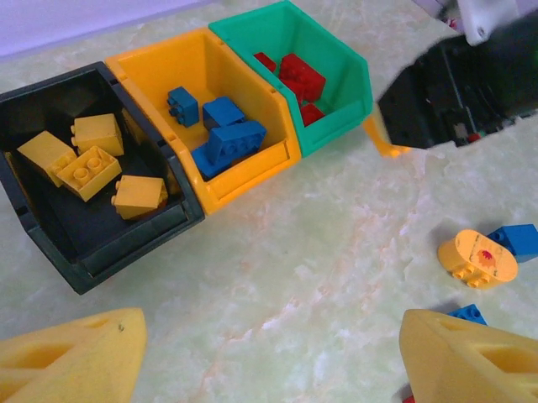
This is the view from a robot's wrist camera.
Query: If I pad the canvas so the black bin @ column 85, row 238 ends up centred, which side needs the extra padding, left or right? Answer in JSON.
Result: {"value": "left"}
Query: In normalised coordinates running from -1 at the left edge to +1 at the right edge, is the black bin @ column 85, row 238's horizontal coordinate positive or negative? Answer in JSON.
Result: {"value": "negative"}
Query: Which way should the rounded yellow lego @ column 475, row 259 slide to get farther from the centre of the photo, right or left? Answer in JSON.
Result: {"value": "right"}
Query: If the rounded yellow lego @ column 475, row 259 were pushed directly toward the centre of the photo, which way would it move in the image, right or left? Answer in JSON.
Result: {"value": "left"}
